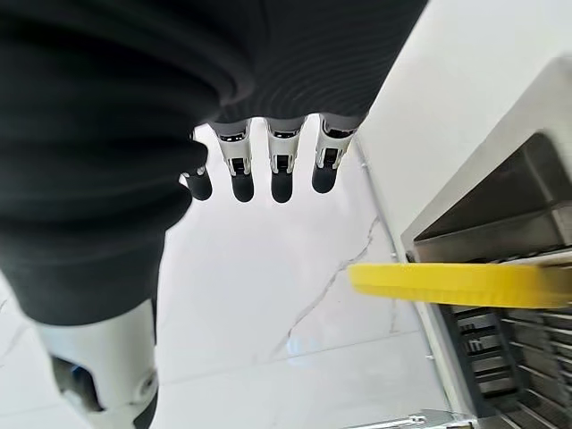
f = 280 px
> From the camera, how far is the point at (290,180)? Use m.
roughly 0.203 metres
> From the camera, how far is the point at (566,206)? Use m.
roughly 0.159 metres
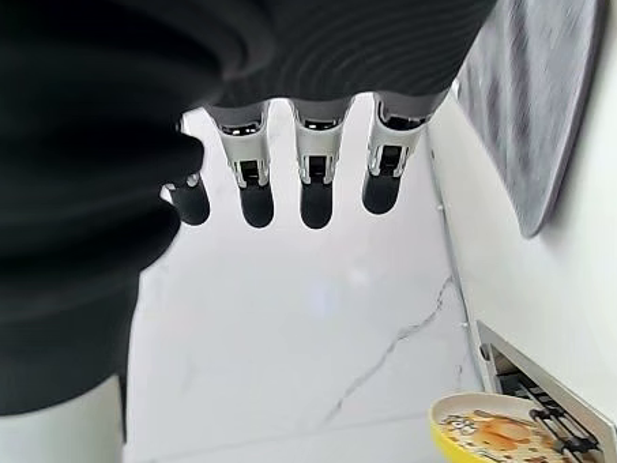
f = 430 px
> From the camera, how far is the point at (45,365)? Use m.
roughly 0.060 metres
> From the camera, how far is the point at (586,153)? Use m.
roughly 0.256 metres
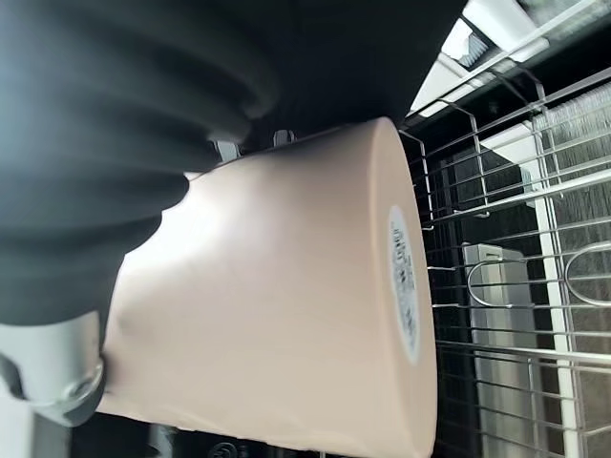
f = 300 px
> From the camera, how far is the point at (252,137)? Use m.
roughly 0.083 metres
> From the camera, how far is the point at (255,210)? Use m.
roughly 0.073 metres
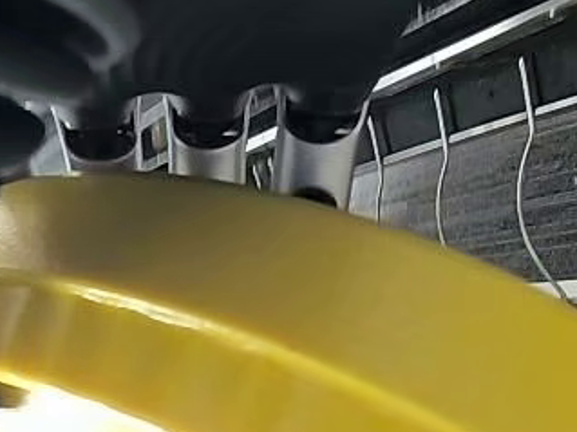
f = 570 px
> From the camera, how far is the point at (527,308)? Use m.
roughly 0.086 metres
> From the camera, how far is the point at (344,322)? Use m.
roughly 0.078 metres
